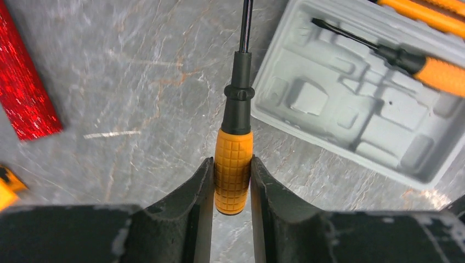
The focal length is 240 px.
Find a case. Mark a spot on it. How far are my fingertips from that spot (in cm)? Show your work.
Where the fingertips would meet: pixel (233, 161), depth ≈ 14.9 cm
Case: pixel (334, 97), depth ≈ 23.6 cm
Forward = object depth - fingertip depth = 23.6 - 14.9 = 8.7 cm
Right of the fingertips ≈ 10.0 cm
Down from the fingertips ≈ -5.4 cm
Distance = √(forward² + right² + down²) = √(8.7² + 10.0² + (-5.4)²) = 14.3 cm
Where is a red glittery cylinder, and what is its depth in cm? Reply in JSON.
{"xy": [24, 101], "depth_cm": 23.9}
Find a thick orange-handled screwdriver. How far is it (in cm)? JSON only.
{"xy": [438, 74], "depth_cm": 20.8}
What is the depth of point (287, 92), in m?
0.240
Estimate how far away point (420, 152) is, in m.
0.239
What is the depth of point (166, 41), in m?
0.246
